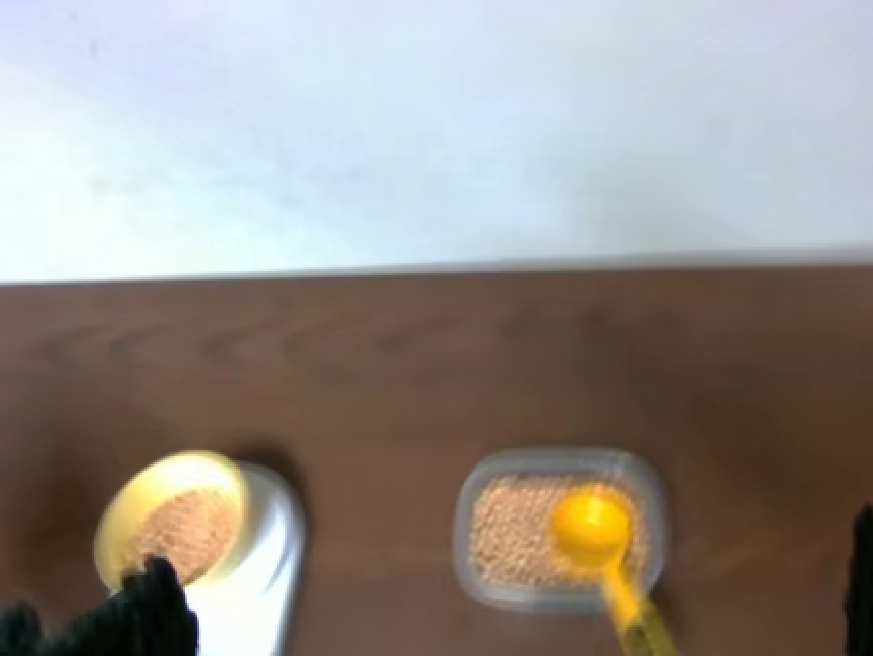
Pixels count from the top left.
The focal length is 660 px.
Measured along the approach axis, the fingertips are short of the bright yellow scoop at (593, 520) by 36 centimetres.
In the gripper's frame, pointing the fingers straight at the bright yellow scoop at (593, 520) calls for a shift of 8 centimetres right and 26 centimetres down.
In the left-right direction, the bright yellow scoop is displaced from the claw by 8 centimetres right.
